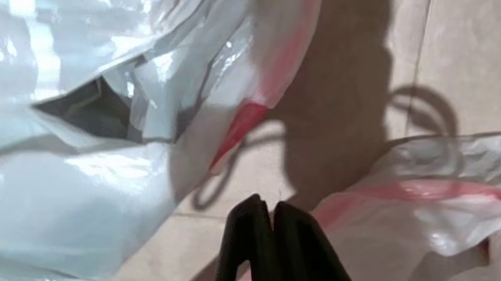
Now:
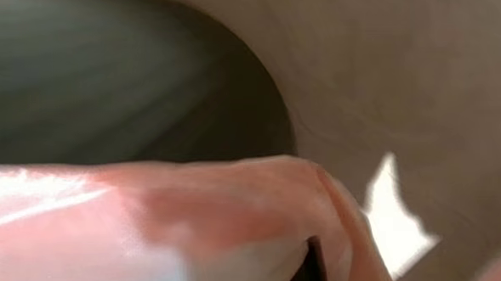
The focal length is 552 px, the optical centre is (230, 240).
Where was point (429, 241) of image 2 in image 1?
[294, 190]
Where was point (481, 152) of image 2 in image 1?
[333, 140]
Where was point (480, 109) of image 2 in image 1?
[337, 115]
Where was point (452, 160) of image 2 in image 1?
[317, 141]
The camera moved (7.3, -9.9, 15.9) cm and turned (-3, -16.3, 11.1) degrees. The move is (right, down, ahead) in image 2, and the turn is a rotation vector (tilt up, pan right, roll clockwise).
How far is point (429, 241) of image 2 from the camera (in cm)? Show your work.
Match in image 1: (294, 190)
Lens distortion: small
Corrected for the turn = (294, 190) rotated by (3, 16.3, -11.1) degrees = (448, 127)
Shift in y = 127 − 241 = -114 px
Pixels from centre = 127 − 240 = -113 px
Depth = (focal length × move down − pixels from centre × move ahead) ÷ shift = (552 × (-9.9) − (-113) × 15.9) ÷ (-114) = (-5464.8 − (-1796.7)) ÷ (-114) = -3668.1 ÷ (-114) = 32.2 cm
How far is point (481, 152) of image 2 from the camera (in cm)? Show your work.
Match in image 1: (333, 140)
Lens distortion: small
Corrected for the turn = (333, 140) rotated by (3, 16.3, -11.1) degrees = (483, 62)
Shift in y = 62 − 152 = -90 px
Pixels from centre = 62 − 240 = -178 px
Depth = (focal length × move down − pixels from centre × move ahead) ÷ shift = (552 × (-9.9) − (-178) × 15.9) ÷ (-90) = (-5464.8 − (-2830.2)) ÷ (-90) = -2634.6 ÷ (-90) = 29.3 cm
